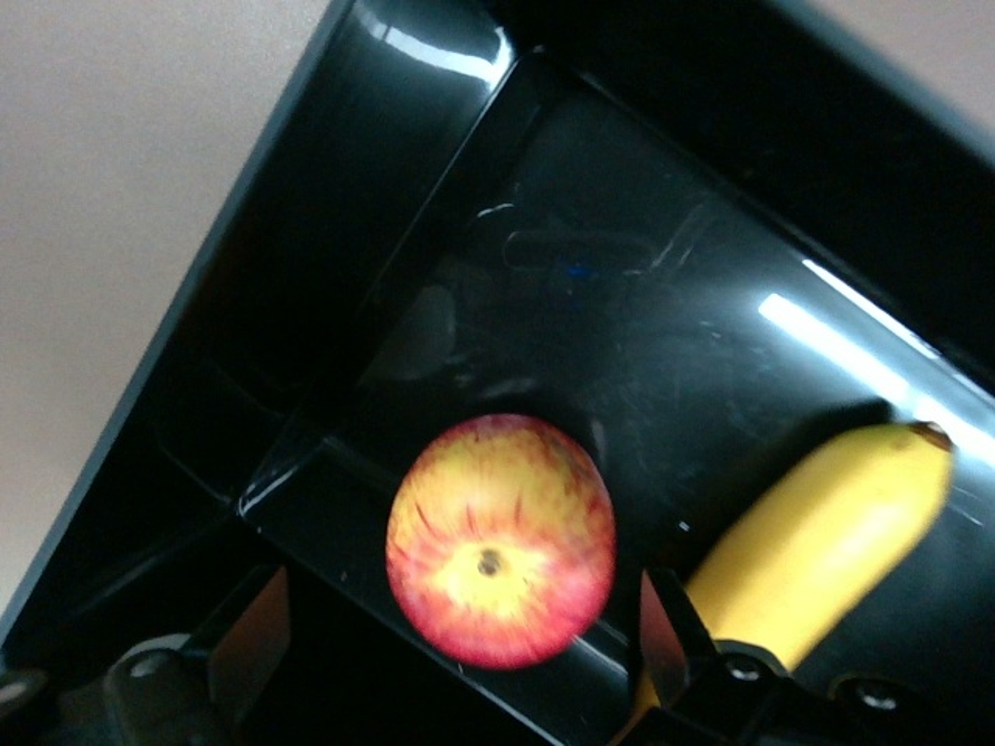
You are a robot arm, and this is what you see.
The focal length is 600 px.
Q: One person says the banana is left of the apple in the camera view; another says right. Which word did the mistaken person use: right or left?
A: left
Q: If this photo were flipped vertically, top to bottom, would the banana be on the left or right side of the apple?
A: right
